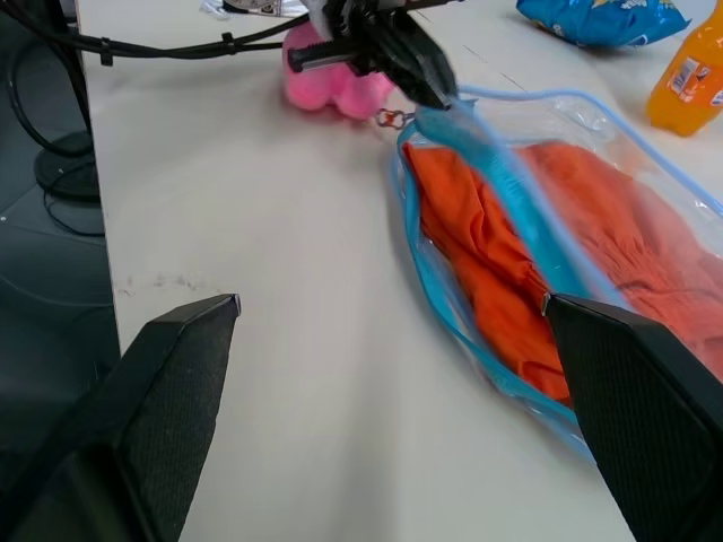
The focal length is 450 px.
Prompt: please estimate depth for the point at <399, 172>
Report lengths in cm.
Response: 32.2 centimeters

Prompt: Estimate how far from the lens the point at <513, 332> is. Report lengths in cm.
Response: 20.8 centimeters

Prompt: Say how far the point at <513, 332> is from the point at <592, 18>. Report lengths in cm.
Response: 50.4 centimeters

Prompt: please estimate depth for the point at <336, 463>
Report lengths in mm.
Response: 178 millimeters

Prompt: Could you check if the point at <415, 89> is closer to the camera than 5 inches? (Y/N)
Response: N

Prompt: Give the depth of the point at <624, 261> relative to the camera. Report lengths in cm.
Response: 23.9 centimeters

